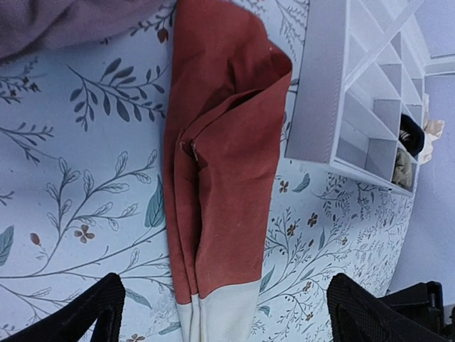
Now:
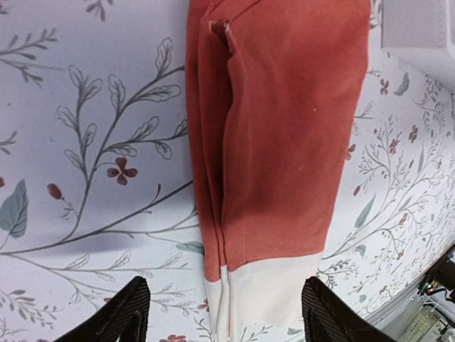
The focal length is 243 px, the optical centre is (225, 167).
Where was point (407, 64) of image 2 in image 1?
[308, 167]
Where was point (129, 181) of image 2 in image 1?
[88, 241]
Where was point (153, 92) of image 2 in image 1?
[111, 186]
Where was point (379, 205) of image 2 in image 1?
[279, 275]
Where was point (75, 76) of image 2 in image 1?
[62, 165]
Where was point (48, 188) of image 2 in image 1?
[30, 235]
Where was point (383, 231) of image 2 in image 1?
[286, 296]
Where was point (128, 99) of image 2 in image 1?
[95, 188]
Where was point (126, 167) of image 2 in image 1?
[87, 232]
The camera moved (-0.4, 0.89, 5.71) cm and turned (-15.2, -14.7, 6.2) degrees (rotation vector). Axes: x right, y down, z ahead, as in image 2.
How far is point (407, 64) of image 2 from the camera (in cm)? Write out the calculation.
Same point in image 1: (308, 167)
Lens distortion: too large to triangulate
Depth by eye ≈ 13.8 cm
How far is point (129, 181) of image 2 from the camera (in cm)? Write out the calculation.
Same point in image 1: (88, 241)
Lens distortion: too large to triangulate
Depth by eye ≈ 9.9 cm
